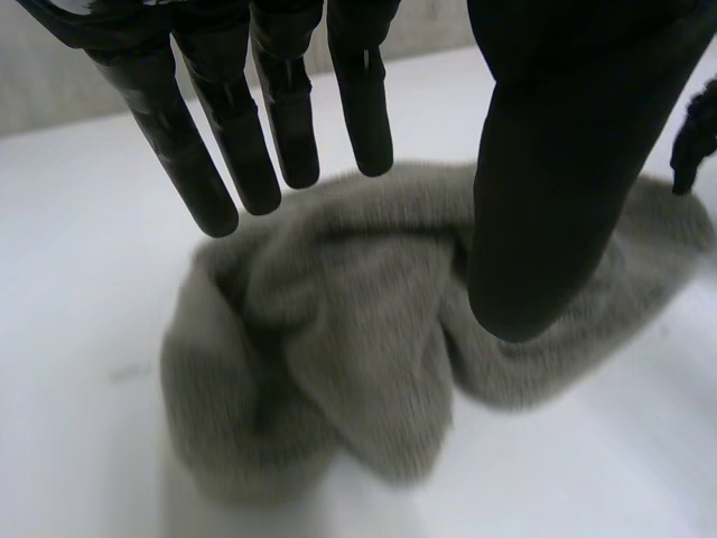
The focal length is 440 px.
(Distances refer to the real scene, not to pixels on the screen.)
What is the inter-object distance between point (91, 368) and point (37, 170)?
40.0 centimetres

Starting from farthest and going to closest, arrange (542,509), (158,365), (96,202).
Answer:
(96,202) > (158,365) > (542,509)

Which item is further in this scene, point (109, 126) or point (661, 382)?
point (109, 126)

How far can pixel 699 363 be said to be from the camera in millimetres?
282

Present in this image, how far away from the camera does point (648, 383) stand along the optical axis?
10.56 inches

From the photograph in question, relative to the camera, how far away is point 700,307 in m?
0.311

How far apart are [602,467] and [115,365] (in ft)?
0.979

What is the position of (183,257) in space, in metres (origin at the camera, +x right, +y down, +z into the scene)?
(-0.151, -0.013, 0.375)

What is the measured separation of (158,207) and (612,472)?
0.438 m

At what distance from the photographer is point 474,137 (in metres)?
0.514

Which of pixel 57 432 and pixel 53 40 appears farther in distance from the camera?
pixel 53 40

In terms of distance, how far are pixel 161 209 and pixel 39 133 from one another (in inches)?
15.07

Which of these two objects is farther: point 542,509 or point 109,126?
point 109,126

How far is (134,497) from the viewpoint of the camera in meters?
0.228

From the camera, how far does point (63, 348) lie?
0.990 feet

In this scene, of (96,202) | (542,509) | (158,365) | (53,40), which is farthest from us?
(53,40)

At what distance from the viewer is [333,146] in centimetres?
52.7

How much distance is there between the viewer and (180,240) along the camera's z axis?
397mm

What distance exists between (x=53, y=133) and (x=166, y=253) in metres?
0.442

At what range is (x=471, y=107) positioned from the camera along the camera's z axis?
0.581 m

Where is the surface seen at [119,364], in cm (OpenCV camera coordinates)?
(-15.7, 6.0, 28.6)

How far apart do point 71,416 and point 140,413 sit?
41 millimetres

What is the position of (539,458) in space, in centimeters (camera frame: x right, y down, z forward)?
(9.7, 10.0, 23.5)
